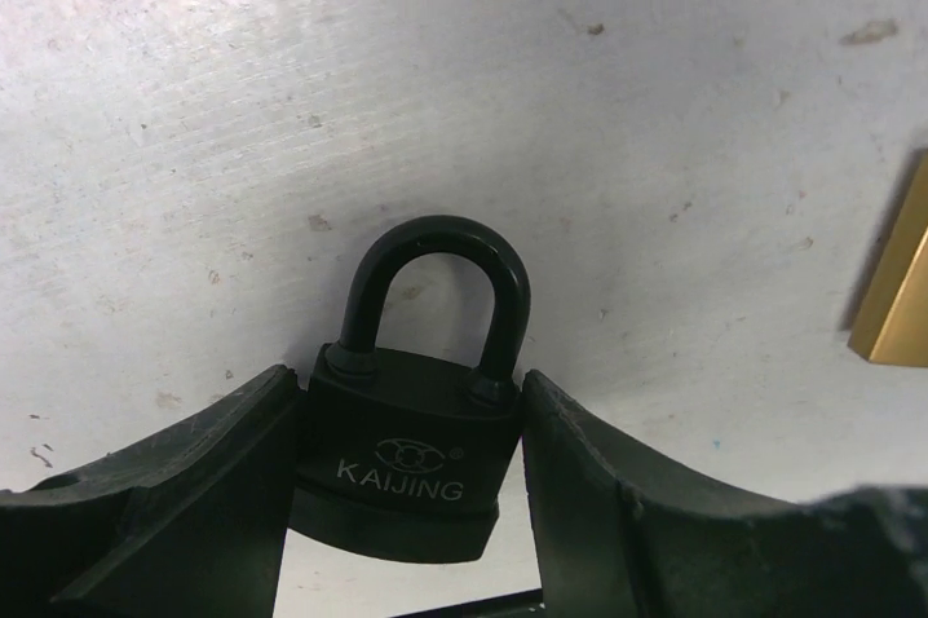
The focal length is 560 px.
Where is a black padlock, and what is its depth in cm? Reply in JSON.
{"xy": [412, 418], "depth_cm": 12.5}
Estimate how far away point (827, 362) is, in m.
0.153
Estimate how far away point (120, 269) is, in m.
0.137
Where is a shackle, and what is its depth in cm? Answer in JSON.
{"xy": [455, 235], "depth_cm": 11.8}
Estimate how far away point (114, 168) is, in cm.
12.5
